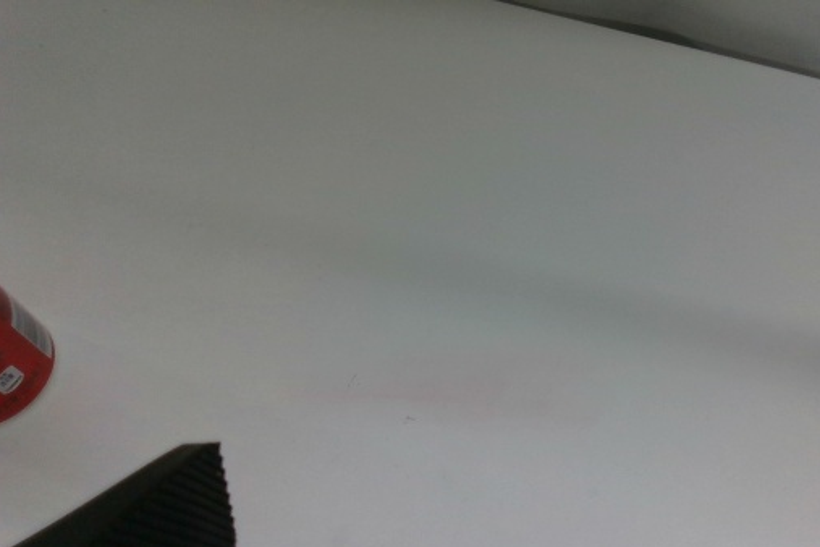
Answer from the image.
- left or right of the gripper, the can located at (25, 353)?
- Left.
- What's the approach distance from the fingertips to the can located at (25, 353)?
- About 18.8 cm.
